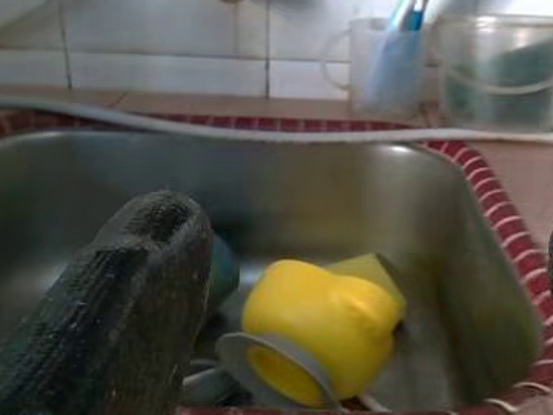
Could you check which is nearer to the camera, pixel (504,354) or the yellow cup near (314,326)? pixel (504,354)
Distance between pixel (426,397) and pixel (470,302) please
In inches, please. 3.3 inches
Straight-line distance, the yellow cup near (314,326) to pixel (515,272) (inches)? 5.2 inches
